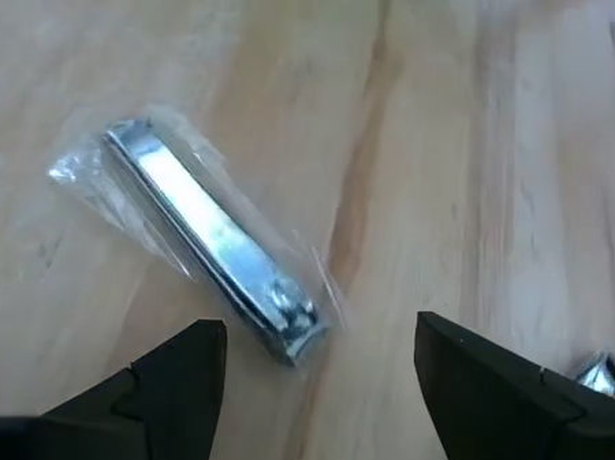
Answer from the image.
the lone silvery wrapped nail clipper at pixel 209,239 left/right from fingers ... left by 2.8 cm
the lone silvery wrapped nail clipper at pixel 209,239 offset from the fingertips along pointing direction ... 1.5 cm
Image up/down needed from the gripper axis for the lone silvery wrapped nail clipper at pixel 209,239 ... up
